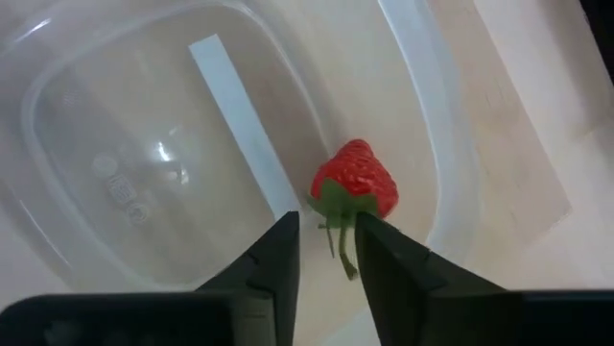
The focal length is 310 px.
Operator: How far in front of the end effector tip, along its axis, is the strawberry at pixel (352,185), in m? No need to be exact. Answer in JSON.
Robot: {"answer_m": 0.01}
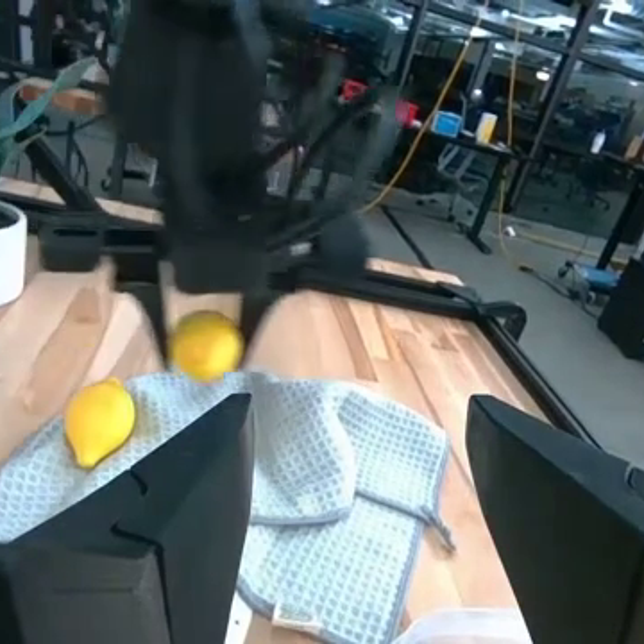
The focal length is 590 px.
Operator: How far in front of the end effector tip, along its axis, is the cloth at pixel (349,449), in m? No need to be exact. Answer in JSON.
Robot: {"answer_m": 0.28}
